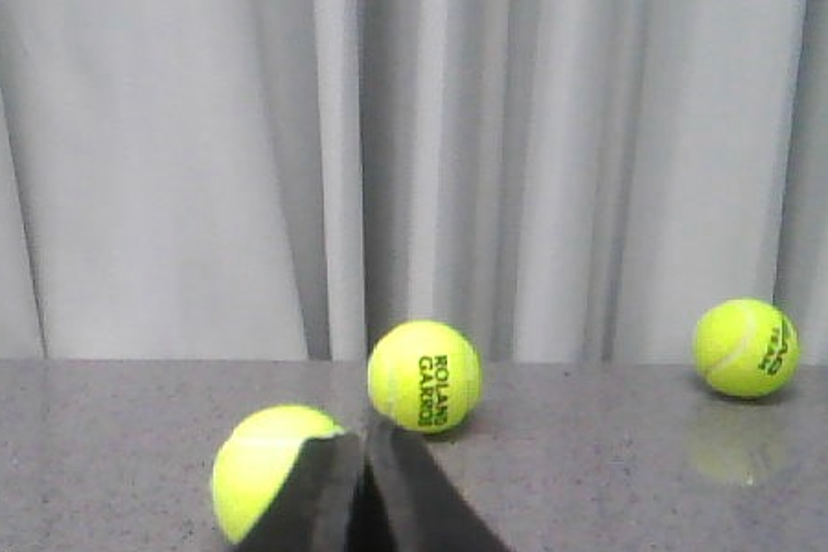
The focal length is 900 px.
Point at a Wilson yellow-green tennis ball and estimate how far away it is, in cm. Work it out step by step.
Location: (746, 341)
Opposite edges: (747, 299), (747, 396)
Size in the image = 396 - 299 = 97 px
Actual size ≈ 6.4 cm
Distance = focal length × actual size / size in the image = 900 × 6.4 / 97 = 59.4 cm
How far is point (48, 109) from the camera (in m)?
0.640
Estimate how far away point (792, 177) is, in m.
0.674
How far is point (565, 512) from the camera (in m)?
0.456
